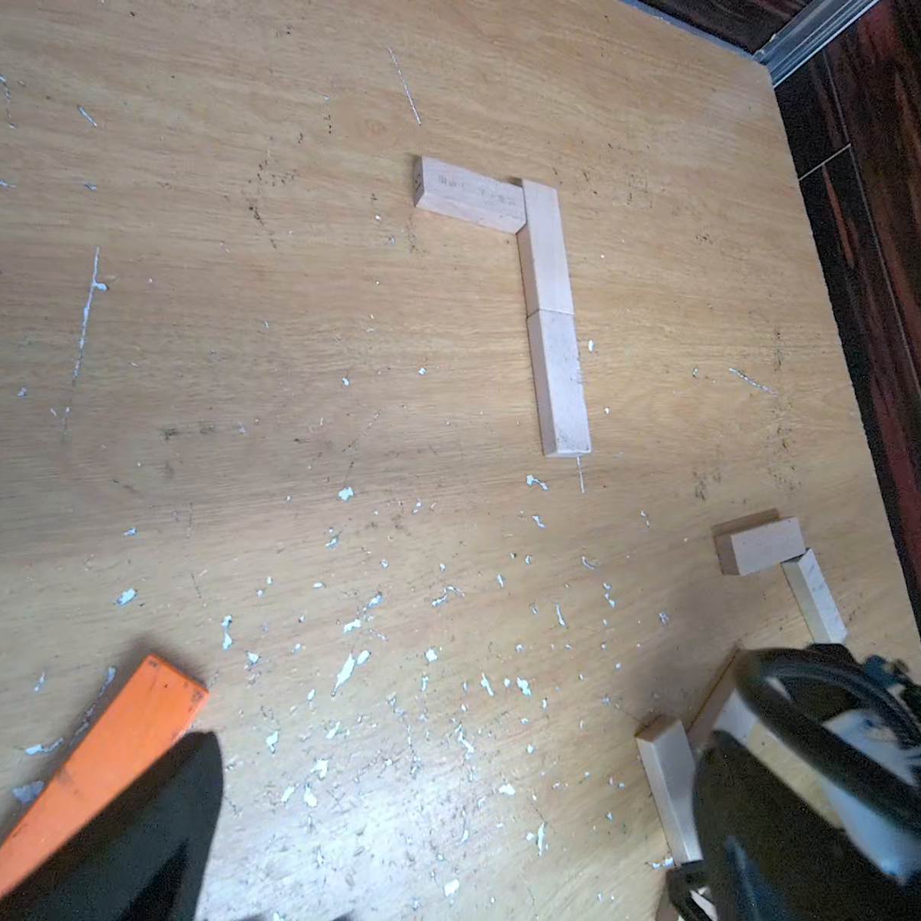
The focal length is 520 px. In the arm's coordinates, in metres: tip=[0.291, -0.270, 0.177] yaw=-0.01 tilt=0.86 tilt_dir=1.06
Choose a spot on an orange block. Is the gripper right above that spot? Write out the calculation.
Orange block: at (154, 708)
Going straight down, the gripper lands at: (268, 671)
Error right in the picture ≈ -0.045 m
Error up in the picture ≈ -0.009 m
Picture right, in the arm's axes = (cos(yaw), sin(yaw)) = (cos(-0.01), sin(-0.01)) = (1.000, -0.010)
Picture up, in the arm's axes = (-sin(yaw), cos(yaw)) = (0.010, 1.000)
Move = error right × picture right + error up × picture up = -0.045 × (1.000, -0.010) + (-0.009) × (0.010, 1.000) = (-0.045, -0.009) m
Goal = tip + move = (0.291, -0.270) + (-0.045, -0.009) = (0.246, -0.279) m
Length of the move = √((-0.045)² + (-0.009)²) = 0.046 m
Lined up (within 0.02 m)? 0.046 ≥ 0.02, so no
